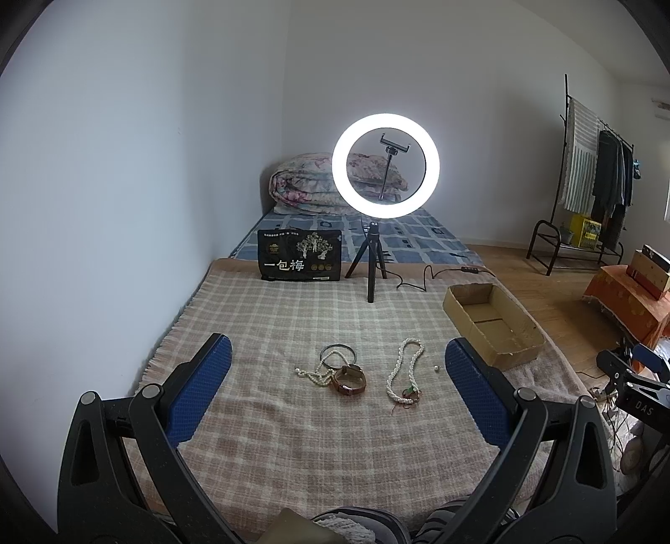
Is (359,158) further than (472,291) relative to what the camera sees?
Yes

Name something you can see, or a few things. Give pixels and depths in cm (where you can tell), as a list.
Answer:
- small pearl string (312,374)
- tripod (372,268): 68.0 cm
- brown watch (348,380): 43.7 cm
- long pearl necklace (404,368)
- small stud (437,368): 45.4 cm
- dark bangle (338,356)

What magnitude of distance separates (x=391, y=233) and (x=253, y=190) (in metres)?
0.69

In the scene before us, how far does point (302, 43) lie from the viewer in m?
1.32

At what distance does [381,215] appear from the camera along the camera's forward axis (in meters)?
0.63

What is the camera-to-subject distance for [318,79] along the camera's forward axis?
146.1 cm

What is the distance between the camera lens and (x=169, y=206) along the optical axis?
1.654ft

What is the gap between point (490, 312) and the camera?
609 mm

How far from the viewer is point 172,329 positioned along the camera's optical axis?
493 millimetres

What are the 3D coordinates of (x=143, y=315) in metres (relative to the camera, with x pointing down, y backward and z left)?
(0.107, -0.420, 0.399)

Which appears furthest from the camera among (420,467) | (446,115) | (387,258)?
(446,115)

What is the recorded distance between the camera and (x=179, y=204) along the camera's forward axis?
0.55 m

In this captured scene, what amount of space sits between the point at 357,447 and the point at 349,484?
0.07m

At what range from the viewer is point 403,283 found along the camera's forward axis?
752mm

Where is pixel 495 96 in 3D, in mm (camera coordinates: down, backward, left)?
(-1336, -1442, -1274)

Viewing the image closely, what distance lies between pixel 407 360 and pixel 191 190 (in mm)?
670

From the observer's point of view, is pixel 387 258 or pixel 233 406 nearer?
pixel 233 406

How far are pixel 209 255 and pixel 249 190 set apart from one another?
48.8 cm
